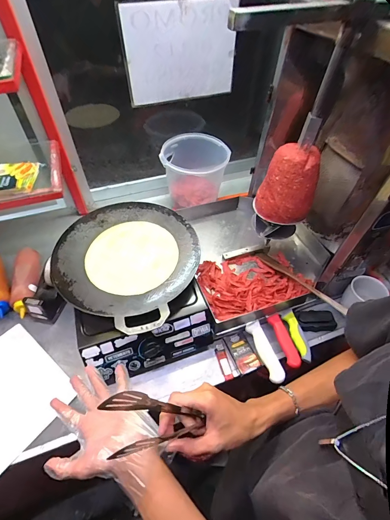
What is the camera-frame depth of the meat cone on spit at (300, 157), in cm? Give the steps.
Edges: (357, 32), (265, 237)
Physical size parallel to the image plane ≈ 46.1 cm
Apparent size = √((357 - 265)² + (237 - 32)²) = 225 px
Focal length ≈ 270 px
Distance = focal length · physical size / apparent size = 270 · 46.1 / 225 = 55.3 cm
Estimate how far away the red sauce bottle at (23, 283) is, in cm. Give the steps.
Edges: (31, 248), (21, 318)
Physical size parallel to the image plane ≈ 18.4 cm
Apparent size = √((31 - 21)² + (318 - 248)²) = 71 px
Distance = focal length · physical size / apparent size = 270 · 18.4 / 71 = 70.0 cm
